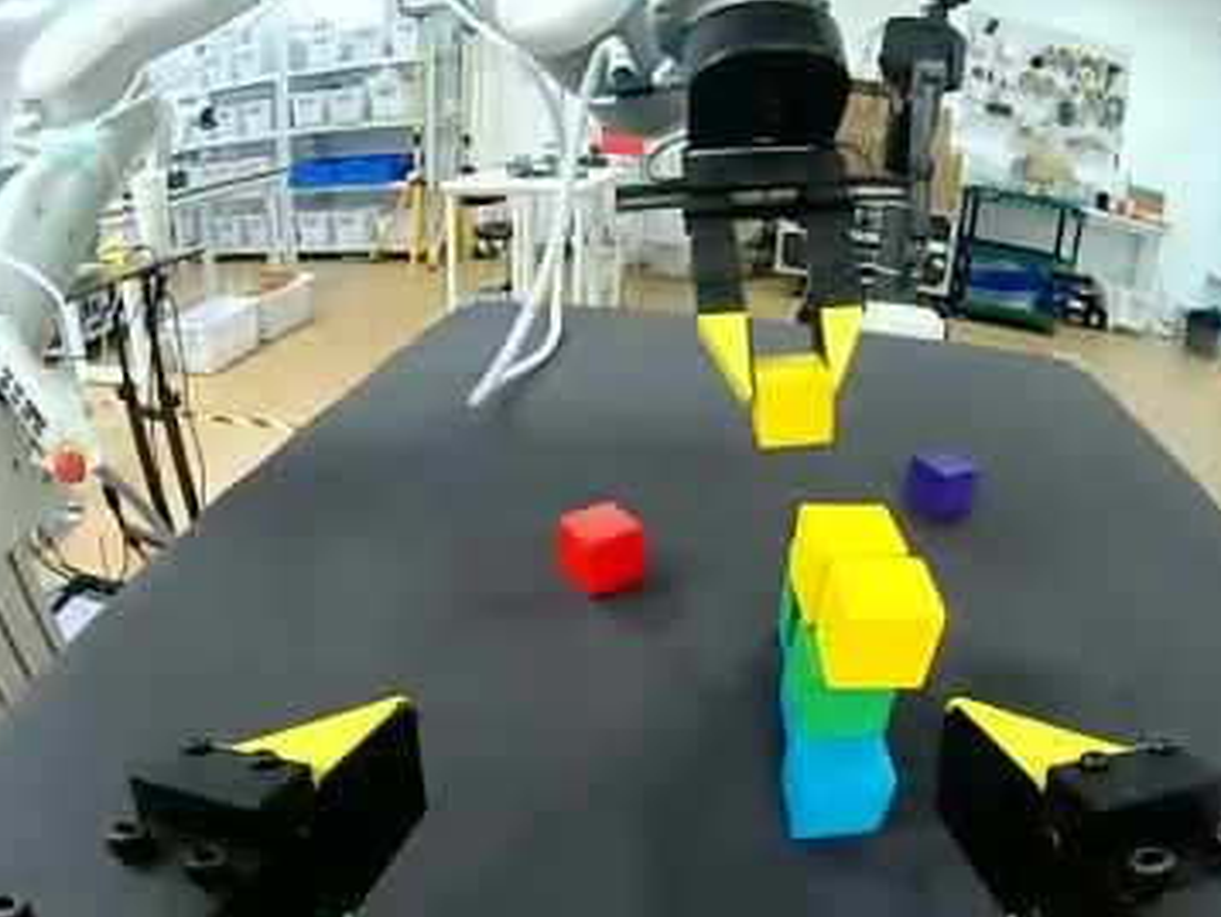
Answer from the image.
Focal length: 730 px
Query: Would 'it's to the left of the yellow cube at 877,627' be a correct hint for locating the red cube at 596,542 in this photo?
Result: yes
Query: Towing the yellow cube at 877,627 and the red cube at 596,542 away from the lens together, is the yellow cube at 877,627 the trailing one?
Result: yes
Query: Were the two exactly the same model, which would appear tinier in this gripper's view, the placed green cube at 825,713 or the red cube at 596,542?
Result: the red cube
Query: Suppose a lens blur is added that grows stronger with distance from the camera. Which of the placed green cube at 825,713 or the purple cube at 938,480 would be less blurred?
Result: the placed green cube
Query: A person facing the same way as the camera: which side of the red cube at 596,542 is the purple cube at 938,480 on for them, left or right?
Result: right
